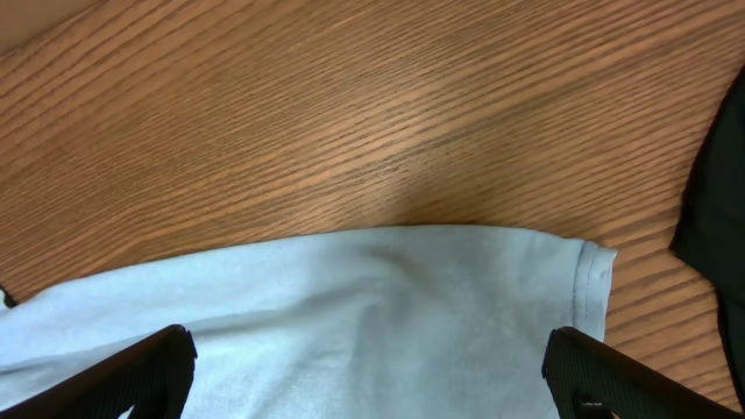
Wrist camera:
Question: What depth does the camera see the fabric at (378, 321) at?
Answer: 22.6 cm from the camera.

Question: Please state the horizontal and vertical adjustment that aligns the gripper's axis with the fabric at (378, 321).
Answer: You'd move 0.5 cm right and 8.4 cm down.

